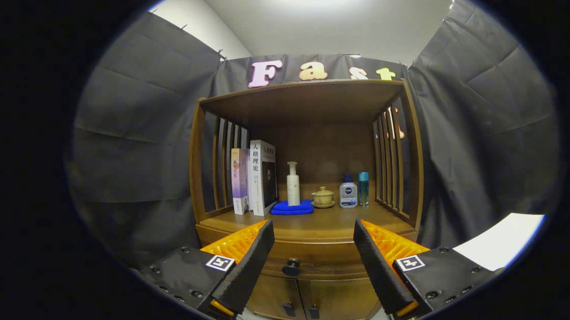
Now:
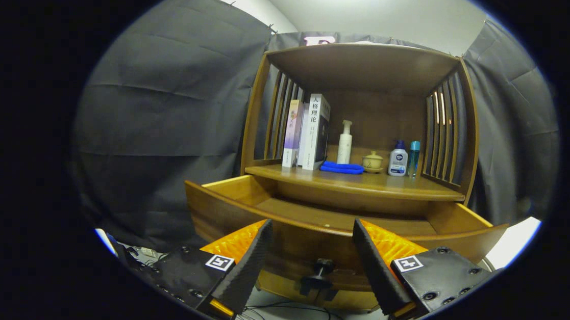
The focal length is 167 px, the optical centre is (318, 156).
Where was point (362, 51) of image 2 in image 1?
[294, 91]
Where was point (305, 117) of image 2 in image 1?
[248, 164]
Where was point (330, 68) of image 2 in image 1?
[267, 108]
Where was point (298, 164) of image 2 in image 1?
[251, 210]
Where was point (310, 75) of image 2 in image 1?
[250, 116]
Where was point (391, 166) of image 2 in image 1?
[342, 200]
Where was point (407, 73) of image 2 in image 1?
[347, 105]
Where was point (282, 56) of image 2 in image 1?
[216, 103]
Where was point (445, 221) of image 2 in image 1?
hidden
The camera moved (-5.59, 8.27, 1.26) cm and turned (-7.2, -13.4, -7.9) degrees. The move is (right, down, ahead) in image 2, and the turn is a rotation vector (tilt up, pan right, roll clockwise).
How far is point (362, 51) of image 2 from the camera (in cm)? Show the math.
In image 1: (294, 91)
Lens distortion: too large to triangulate
Depth by eye ≈ 34.2 cm
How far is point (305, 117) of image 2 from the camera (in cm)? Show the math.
In image 1: (248, 164)
Lens distortion: too large to triangulate
Depth by eye ≈ 52.4 cm
